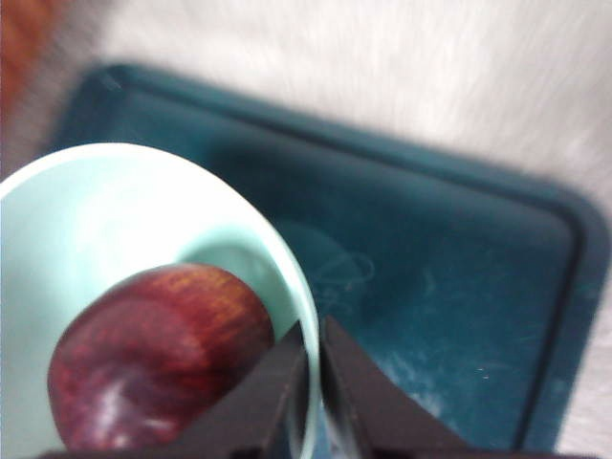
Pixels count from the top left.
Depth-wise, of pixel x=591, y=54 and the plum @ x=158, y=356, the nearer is the plum @ x=158, y=356.
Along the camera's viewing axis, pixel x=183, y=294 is 11.6cm out.
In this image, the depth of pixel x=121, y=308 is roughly 11.2cm.
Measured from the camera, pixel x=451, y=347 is 18.2cm away.
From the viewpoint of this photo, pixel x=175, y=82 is 21.7cm away.
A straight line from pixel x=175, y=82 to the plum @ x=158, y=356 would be 15.7cm long.
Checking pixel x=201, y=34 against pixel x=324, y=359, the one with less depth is pixel x=324, y=359.
